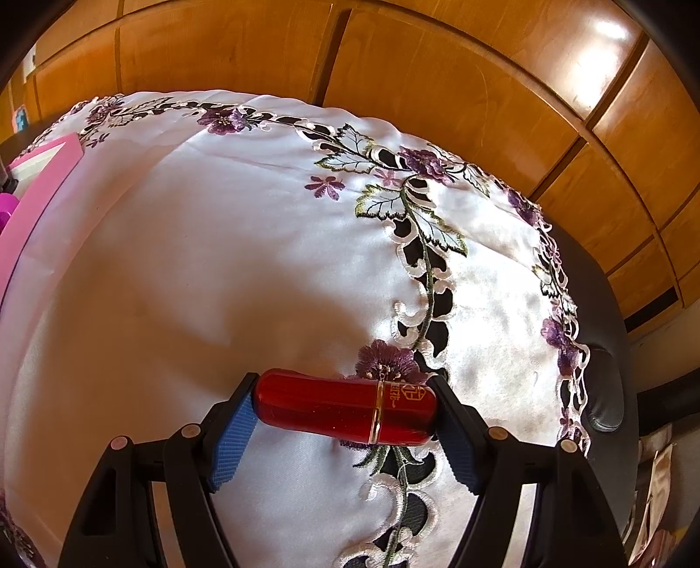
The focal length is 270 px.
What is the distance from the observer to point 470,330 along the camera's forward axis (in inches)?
6.38

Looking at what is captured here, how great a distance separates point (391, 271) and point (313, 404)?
0.333 feet

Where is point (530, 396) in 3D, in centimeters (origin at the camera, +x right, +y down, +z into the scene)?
(13.5, 6.5, 15.2)

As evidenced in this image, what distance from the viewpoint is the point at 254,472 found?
3.75 inches

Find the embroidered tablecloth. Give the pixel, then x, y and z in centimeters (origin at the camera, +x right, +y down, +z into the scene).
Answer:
[218, 261], at (-7.0, -2.4, 13.7)

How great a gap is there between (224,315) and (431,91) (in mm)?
364

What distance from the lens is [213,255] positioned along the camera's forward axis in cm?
13.8

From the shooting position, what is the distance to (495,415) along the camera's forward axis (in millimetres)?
138

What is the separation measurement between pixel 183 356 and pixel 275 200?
11.6cm

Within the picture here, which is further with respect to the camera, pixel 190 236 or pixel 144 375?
pixel 190 236

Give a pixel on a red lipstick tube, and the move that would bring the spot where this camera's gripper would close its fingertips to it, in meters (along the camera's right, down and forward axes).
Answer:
(345, 406), offset (0.000, 0.000, -0.035)

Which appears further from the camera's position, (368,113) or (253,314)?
(368,113)

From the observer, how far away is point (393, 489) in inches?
4.13

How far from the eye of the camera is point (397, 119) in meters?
0.305

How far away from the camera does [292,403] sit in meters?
0.095

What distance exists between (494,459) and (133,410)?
0.145 meters

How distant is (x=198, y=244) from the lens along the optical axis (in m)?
0.138

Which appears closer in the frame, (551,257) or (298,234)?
(298,234)

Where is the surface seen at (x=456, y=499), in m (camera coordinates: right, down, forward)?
(0.061, 0.104, 0.108)
